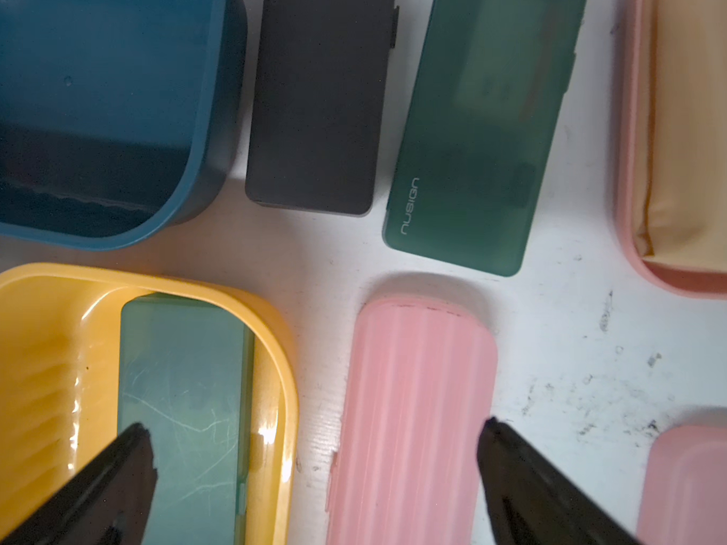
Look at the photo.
The left-right offset of the empty blue tub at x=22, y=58 with respect to the end effector is 183 millimeters left.
Looking down the gripper's axis, the fingertips are behind the empty blue tub by 181 millimeters.
To center the green case at x=482, y=104 on the tool axis, the gripper moves 81 millimeters right and 63 millimeters up.
The gripper is lined up with the black case at x=321, y=69 once it moves 2 millimeters right and 77 millimeters up.
Along the tool axis, the green case at x=482, y=104 sits beyond the tool tip by 124 millimeters.
The vertical component of the empty blue tub's offset from the gripper axis, in the wrist image, is 81 millimeters up.
The remaining forward travel before the fingers are even with the black case at x=321, y=69 is 137 millimeters.
To line up with the pink case at x=409, y=418, the gripper must shift right.
